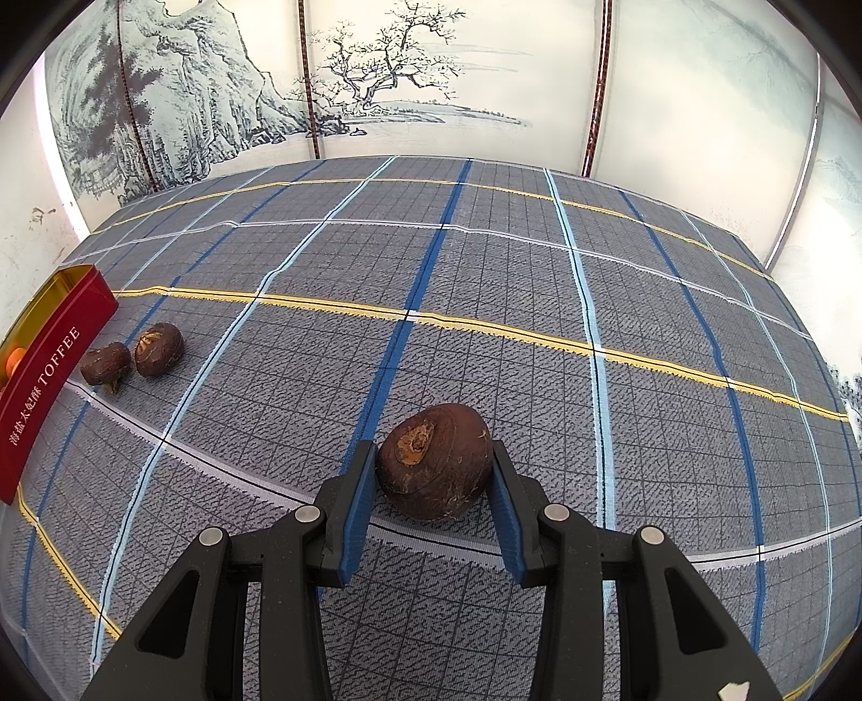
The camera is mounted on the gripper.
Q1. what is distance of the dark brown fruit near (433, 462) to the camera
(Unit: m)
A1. The camera is 0.097 m from the dark brown fruit near (433, 462).

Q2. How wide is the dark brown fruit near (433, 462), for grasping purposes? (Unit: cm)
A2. About 4.0 cm, judging by the image.

